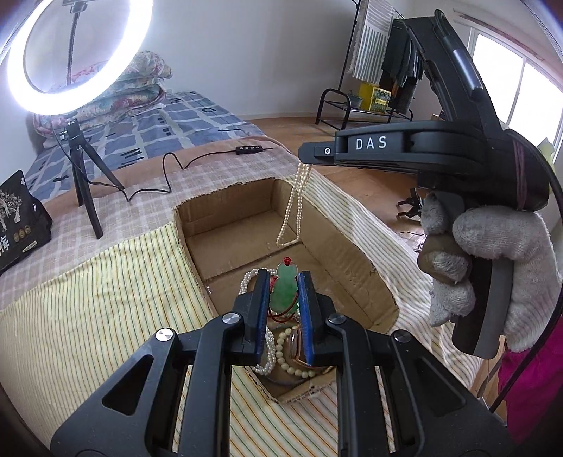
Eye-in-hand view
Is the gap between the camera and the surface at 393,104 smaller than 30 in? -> no
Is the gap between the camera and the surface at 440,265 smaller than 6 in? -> yes
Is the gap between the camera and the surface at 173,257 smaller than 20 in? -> yes
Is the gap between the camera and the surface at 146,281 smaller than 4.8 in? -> no
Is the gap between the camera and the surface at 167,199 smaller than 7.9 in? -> no
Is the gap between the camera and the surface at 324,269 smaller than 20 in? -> yes
